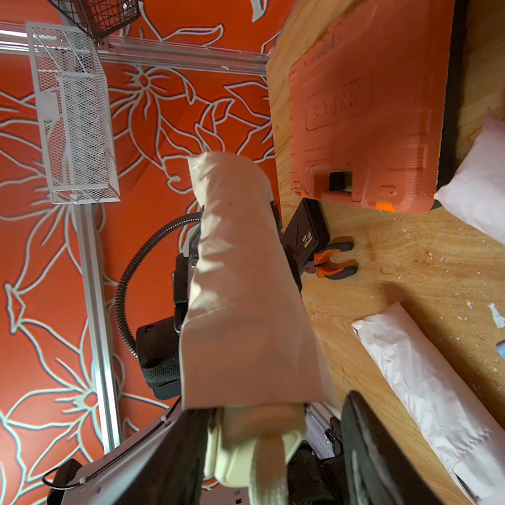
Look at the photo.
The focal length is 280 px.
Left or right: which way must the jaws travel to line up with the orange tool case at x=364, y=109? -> right
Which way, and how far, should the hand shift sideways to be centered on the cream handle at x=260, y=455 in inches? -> left by 0.2
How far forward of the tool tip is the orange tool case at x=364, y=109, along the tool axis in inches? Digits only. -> 10.4
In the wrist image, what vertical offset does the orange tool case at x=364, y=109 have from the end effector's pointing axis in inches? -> up by 3.0
